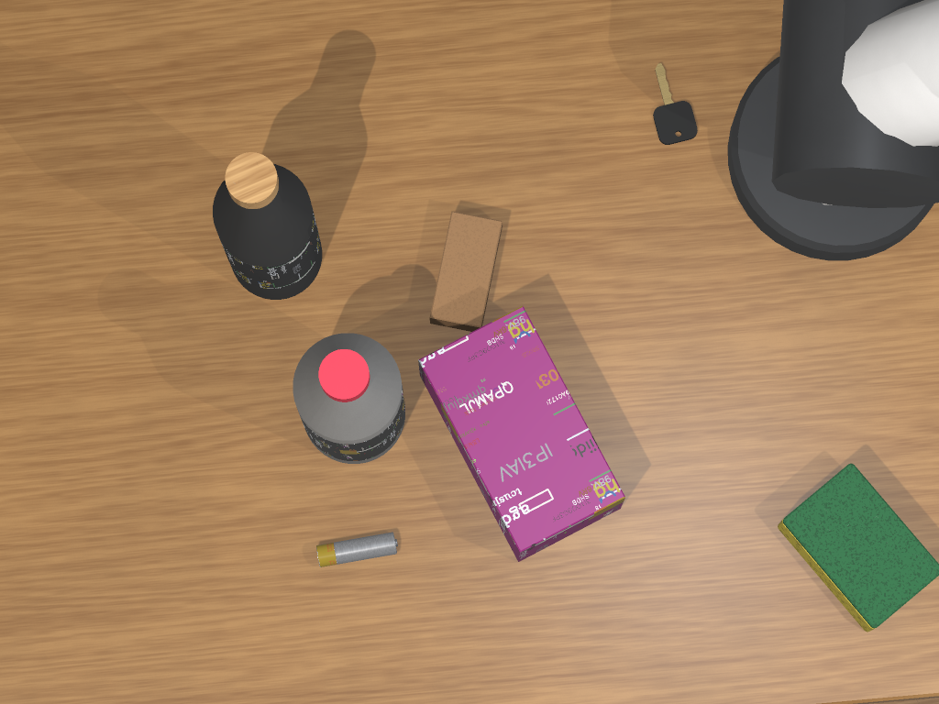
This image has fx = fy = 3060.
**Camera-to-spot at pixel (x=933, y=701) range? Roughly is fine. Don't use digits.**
two hundred sixty-seven centimetres

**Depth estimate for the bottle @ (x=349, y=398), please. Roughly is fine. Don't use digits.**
one hundred eighty-one centimetres

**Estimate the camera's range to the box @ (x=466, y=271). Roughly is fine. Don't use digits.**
one hundred ninety-six centimetres

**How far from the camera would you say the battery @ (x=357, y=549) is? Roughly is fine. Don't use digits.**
one hundred ninety-four centimetres

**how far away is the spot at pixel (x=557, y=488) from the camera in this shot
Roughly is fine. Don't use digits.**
one hundred ninety centimetres

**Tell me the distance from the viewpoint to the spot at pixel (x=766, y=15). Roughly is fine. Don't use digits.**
two hundred two centimetres

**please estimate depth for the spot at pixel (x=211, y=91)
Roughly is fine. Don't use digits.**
two hundred one centimetres

